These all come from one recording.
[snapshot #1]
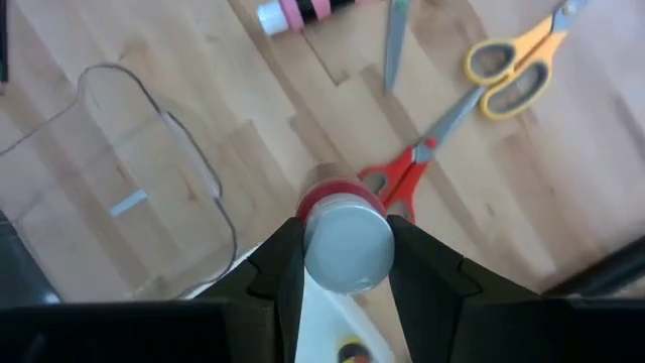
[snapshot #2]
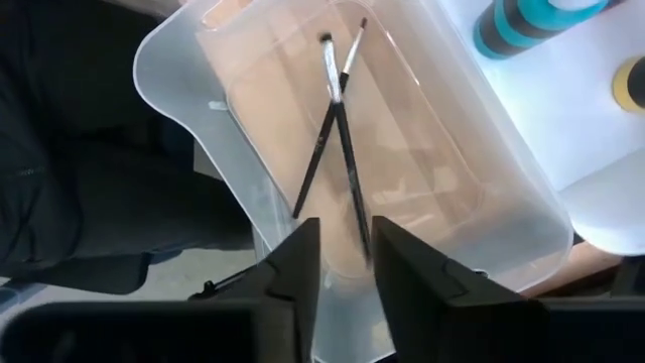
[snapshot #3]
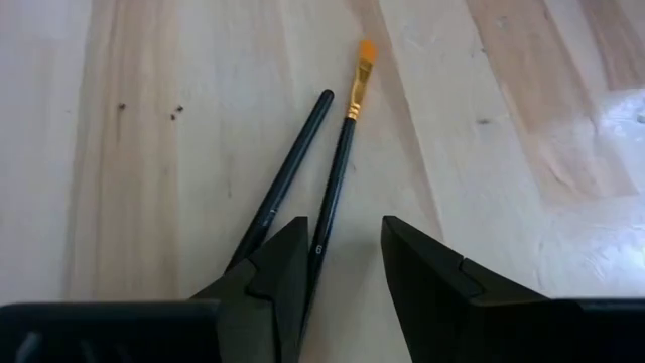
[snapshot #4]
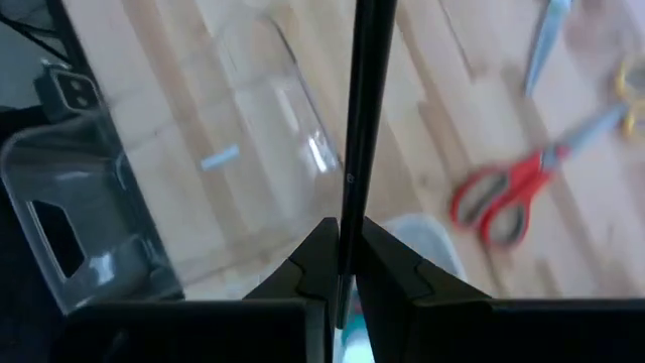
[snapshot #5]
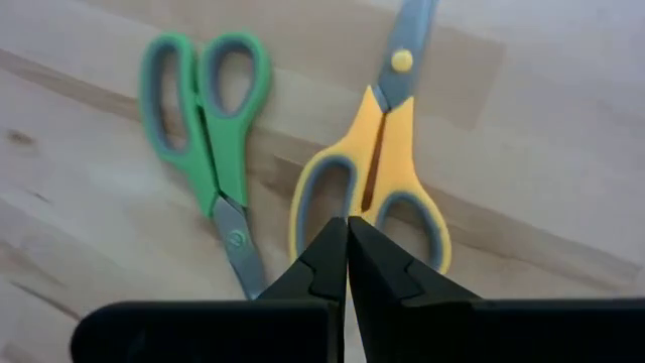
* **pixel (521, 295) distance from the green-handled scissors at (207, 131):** 170 mm
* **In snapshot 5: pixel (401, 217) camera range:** 157 mm
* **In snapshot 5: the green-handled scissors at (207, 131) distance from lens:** 172 mm
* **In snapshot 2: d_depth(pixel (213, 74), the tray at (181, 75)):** 48 mm
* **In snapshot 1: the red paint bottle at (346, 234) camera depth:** 95 mm
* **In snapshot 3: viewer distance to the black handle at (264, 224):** 108 mm
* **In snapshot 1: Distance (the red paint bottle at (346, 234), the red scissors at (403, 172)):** 232 mm
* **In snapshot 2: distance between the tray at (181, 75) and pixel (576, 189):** 252 mm
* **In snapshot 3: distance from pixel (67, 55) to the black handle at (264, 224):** 99 mm
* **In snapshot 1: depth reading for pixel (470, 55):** 299 mm
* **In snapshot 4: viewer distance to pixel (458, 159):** 314 mm
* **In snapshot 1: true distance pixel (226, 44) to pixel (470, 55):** 231 mm
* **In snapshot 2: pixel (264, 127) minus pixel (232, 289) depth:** 174 mm
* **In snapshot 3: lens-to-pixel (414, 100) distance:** 133 mm
